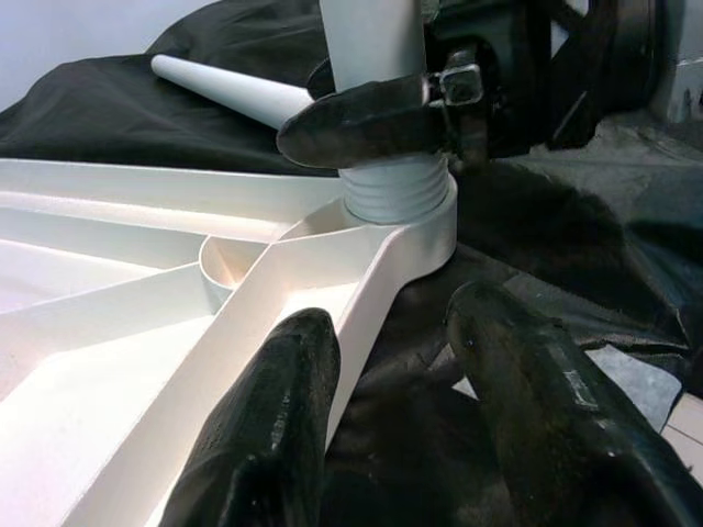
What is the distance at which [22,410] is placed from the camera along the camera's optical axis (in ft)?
0.633

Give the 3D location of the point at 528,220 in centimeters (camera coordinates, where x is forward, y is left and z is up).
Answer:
(21.1, -8.5, 2.3)

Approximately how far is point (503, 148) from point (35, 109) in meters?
0.499

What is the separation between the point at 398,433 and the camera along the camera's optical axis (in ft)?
0.504

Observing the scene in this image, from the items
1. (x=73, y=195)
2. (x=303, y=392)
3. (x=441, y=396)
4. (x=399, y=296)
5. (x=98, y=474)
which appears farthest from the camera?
(x=73, y=195)

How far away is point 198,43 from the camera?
46.6cm

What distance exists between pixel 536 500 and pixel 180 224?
25.0 cm

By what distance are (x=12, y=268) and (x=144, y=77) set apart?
10.70 inches

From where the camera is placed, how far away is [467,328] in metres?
0.092

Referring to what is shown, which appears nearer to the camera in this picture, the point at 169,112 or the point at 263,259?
the point at 263,259

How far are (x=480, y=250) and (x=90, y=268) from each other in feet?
0.715

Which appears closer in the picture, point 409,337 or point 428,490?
point 428,490

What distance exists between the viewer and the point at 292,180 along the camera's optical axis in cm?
22.4

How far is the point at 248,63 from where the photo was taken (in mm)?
407

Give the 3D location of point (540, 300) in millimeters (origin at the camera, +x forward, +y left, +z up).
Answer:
(180, -77, -14)

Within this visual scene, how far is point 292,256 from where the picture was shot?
0.640 ft

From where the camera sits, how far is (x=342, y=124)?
0.153m
